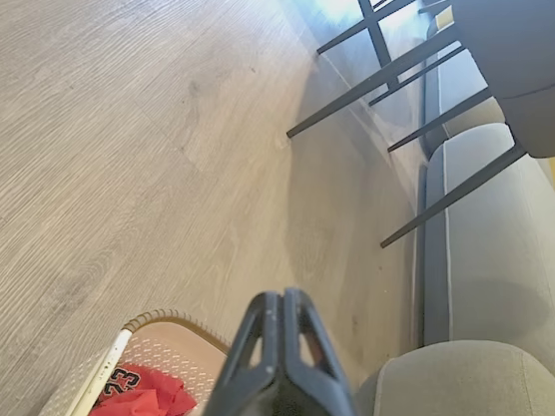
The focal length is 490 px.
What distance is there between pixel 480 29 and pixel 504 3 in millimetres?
60

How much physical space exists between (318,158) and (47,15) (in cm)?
65.9

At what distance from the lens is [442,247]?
4.434 feet

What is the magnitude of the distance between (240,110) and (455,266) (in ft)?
2.268

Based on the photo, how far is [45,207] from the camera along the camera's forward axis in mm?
588

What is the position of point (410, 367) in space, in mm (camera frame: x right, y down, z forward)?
(209, 250, 740)

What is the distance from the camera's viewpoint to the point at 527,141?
1.055 m

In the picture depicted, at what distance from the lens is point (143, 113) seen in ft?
2.610

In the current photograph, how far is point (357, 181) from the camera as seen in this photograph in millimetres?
1320

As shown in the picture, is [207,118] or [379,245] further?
[379,245]

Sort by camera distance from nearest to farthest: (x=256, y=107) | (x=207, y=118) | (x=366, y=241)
(x=207, y=118) → (x=256, y=107) → (x=366, y=241)

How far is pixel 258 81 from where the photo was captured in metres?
1.131

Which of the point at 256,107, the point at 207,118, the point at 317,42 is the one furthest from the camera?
the point at 317,42

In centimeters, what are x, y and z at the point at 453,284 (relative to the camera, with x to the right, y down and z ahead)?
(44.7, 19.4, 120.9)

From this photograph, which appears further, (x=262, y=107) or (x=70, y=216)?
(x=262, y=107)

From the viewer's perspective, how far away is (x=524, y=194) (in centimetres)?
134.6

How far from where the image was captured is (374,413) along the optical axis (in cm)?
71.5

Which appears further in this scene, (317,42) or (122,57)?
(317,42)

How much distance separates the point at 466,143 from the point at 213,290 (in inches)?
50.61

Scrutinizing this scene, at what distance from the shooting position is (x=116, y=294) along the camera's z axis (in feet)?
1.992

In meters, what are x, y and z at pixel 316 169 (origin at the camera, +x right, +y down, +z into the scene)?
(0.094, -0.094, 1.168)

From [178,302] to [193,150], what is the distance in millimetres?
291

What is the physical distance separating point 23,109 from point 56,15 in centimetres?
19.9
